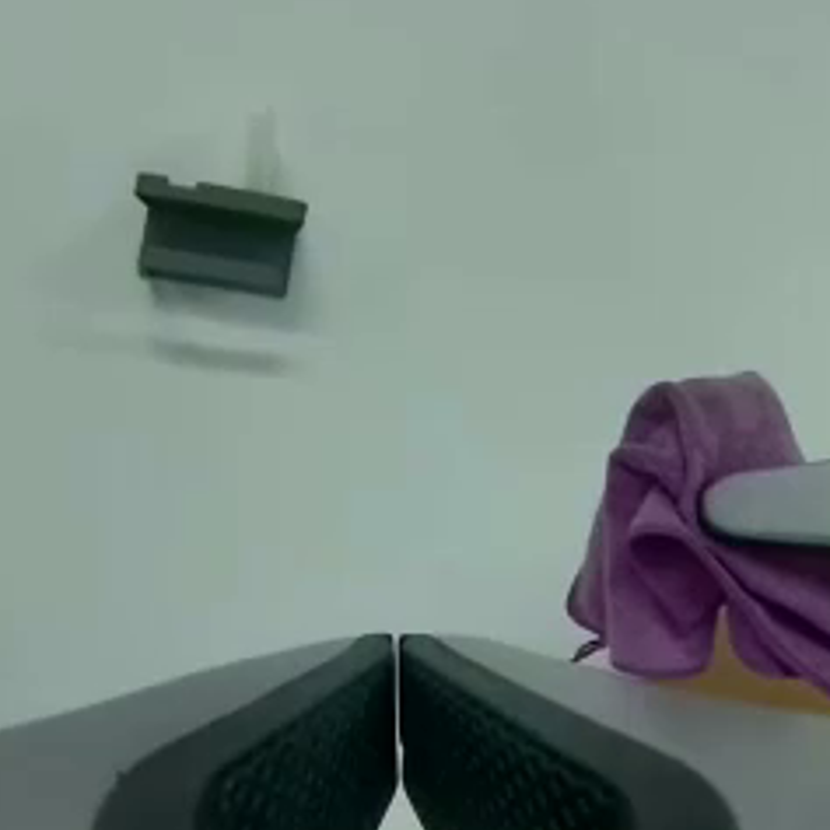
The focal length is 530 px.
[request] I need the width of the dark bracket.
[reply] 95 mm.
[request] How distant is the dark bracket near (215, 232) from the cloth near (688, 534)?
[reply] 472 mm.
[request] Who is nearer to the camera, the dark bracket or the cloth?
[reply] The cloth.
